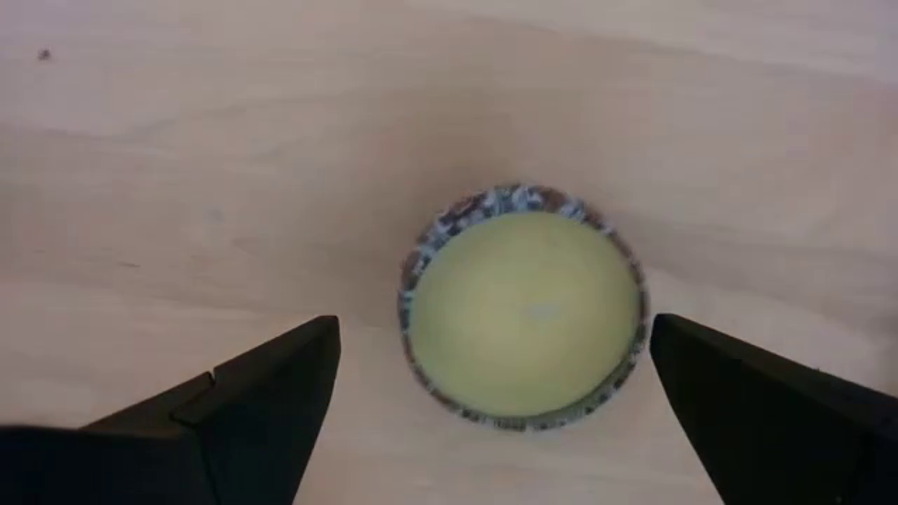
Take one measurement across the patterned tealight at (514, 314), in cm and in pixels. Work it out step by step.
True size ≈ 6.0 cm
Endpoints: (424, 384), (618, 235)
Size in the image = sqrt((618 - 424)^2 + (384 - 235)^2) = 245 px
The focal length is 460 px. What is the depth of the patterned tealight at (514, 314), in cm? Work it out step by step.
Distance from the camera = focal length * true size / size in the image = 460 * 6.0 / 245 = 11.3 cm
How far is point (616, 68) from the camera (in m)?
0.129
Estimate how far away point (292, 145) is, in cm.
13.2
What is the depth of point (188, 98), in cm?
12.8
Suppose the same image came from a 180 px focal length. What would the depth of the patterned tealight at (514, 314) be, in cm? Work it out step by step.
Distance from the camera = focal length * true size / size in the image = 180 * 6.0 / 245 = 4.4 cm
